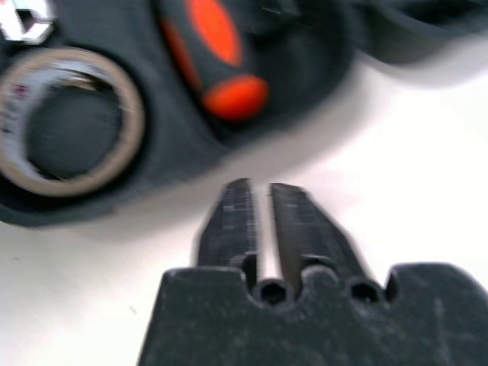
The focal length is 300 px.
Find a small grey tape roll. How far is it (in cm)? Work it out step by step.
Pixel: (26, 83)
Edge pixels: (72, 48), (72, 195)
Apparent span = 195 - 48 = 147 px
Real span ~ 5.2 cm
Distance = focal length * real span / apparent span = 300 * 5.2 / 147 = 10.6 cm
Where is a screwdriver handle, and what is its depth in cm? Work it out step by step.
Pixel: (212, 52)
Edge pixels: (181, 71), (245, 39)
Apparent span = sqrt((245 - 181)**2 + (71 - 39)**2) = 72 px
Real span ~ 2.6 cm
Distance = focal length * real span / apparent span = 300 * 2.6 / 72 = 10.8 cm
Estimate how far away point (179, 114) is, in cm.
10.6
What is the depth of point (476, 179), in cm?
12.4
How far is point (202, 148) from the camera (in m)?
0.11
